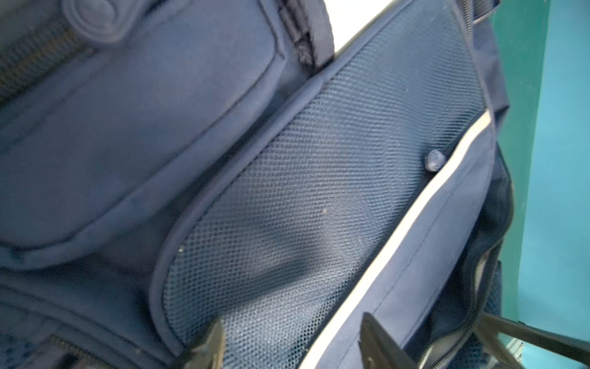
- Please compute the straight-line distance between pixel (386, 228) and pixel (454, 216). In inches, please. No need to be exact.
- Best guess: 3in.
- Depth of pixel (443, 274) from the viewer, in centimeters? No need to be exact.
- It's roughly 15cm from the lens.
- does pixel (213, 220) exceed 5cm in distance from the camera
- yes
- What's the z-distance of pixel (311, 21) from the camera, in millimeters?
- Maybe 76mm.
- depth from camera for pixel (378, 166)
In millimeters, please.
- Approximately 106mm.
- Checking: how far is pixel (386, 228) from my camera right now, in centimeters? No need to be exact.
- I'd say 12cm.
